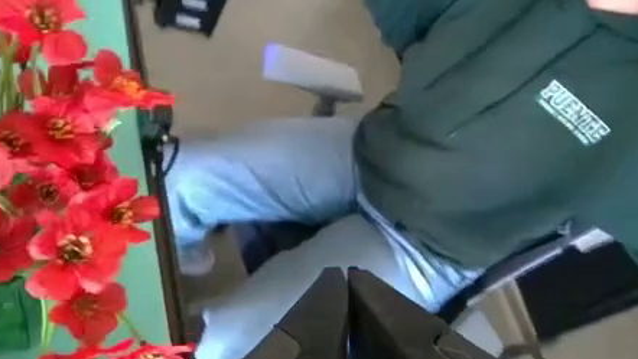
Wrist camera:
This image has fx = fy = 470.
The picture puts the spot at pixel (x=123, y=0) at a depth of 654 mm.
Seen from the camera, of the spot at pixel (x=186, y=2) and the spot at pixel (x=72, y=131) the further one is the spot at pixel (x=186, y=2).
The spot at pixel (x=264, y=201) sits 904 mm from the camera.
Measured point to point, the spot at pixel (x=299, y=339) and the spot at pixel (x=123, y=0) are 700 mm apart.
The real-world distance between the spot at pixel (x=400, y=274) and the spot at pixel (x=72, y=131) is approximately 719 mm.
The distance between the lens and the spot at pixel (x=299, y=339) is 68 mm.
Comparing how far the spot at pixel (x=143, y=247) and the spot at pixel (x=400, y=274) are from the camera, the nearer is the spot at pixel (x=143, y=247).
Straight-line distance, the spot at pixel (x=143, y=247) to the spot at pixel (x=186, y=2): 605 mm.
